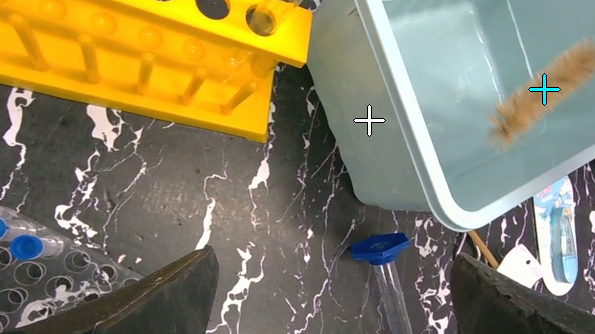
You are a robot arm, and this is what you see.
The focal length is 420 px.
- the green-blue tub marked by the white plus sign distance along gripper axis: 16.8cm
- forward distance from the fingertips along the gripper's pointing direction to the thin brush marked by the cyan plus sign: 15.0cm
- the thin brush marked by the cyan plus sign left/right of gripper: Right
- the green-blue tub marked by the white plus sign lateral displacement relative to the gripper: Right 2.7cm
